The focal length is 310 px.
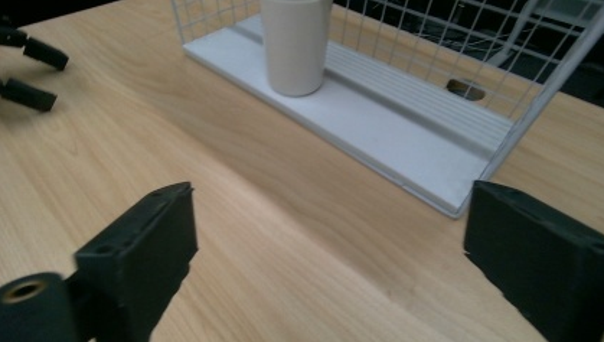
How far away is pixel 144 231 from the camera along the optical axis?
0.064 m

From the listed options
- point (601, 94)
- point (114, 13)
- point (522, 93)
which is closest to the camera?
point (522, 93)

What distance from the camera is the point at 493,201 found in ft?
0.258

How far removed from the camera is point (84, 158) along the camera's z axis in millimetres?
305

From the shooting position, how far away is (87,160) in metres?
0.302

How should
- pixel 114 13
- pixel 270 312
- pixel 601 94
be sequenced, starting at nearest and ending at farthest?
pixel 270 312
pixel 114 13
pixel 601 94

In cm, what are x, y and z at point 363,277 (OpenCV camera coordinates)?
(4.6, 7.9, 23.2)

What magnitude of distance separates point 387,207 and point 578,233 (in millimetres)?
212

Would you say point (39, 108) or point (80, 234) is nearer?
point (80, 234)

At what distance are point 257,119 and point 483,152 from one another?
232 millimetres

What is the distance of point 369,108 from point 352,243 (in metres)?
0.156

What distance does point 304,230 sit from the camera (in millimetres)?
256

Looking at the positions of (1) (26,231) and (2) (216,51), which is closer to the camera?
(1) (26,231)

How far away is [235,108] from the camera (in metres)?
0.356

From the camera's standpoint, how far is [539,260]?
67 mm

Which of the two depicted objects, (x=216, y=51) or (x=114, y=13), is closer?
(x=216, y=51)

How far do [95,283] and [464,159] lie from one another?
1.002 ft

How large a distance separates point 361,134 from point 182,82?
23.2 centimetres

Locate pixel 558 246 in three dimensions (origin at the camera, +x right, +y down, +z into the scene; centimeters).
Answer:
(5.2, 1.5, 6.3)

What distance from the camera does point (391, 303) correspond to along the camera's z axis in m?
0.221

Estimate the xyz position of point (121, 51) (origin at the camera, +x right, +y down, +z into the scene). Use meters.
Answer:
(-0.250, -0.166, 0.433)

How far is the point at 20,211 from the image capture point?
263mm

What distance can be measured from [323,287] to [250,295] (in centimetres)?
5.3
